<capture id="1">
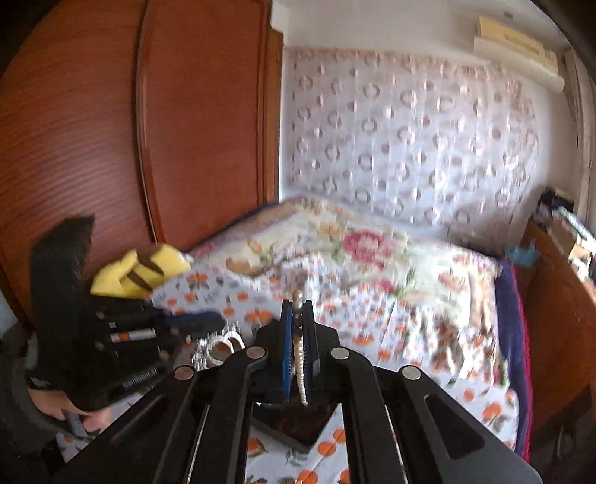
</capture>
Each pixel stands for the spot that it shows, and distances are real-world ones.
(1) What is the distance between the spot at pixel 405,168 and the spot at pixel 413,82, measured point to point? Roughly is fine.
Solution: approximately 0.8 m
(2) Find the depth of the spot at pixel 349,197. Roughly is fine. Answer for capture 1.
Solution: approximately 2.1 m
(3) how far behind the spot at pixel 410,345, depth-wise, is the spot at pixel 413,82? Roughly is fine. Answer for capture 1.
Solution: approximately 0.7 m
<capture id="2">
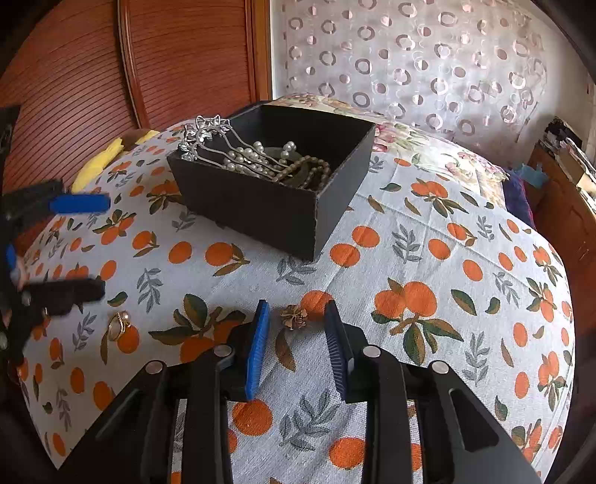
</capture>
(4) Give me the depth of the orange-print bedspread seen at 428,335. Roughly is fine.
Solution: approximately 0.1 m
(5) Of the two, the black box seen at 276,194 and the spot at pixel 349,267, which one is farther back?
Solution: the spot at pixel 349,267
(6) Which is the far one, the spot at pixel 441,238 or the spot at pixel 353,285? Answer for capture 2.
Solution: the spot at pixel 441,238
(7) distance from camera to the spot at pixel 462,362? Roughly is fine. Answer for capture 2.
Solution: approximately 0.1 m
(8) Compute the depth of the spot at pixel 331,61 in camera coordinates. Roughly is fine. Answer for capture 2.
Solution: approximately 1.5 m
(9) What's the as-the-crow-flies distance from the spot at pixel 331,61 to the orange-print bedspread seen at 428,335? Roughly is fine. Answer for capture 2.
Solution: approximately 2.2 m
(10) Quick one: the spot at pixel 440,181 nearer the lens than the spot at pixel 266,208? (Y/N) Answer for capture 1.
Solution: N
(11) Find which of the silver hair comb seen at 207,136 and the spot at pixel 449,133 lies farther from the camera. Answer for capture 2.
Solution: the spot at pixel 449,133
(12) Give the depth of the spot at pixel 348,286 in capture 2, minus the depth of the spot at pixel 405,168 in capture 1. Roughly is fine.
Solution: -1.5 m
